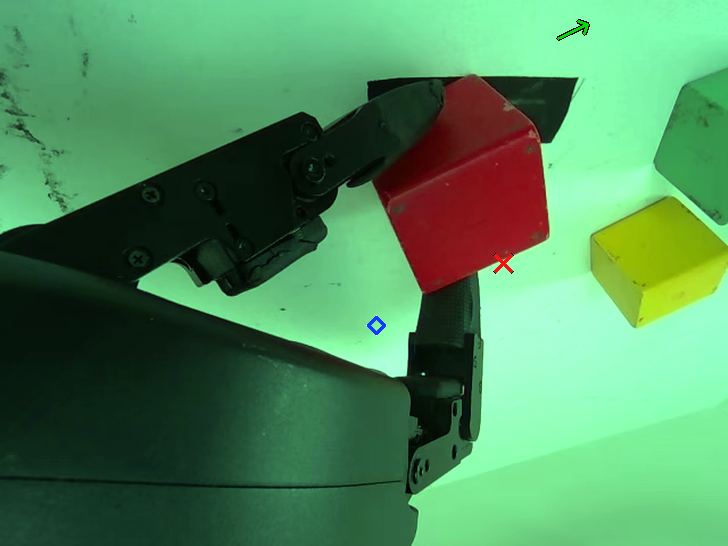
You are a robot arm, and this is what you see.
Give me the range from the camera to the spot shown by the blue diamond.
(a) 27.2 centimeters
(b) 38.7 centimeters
(a)
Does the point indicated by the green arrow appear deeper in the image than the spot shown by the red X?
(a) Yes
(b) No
(b)
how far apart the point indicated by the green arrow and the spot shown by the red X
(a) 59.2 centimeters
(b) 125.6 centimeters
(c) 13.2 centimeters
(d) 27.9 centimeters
(c)
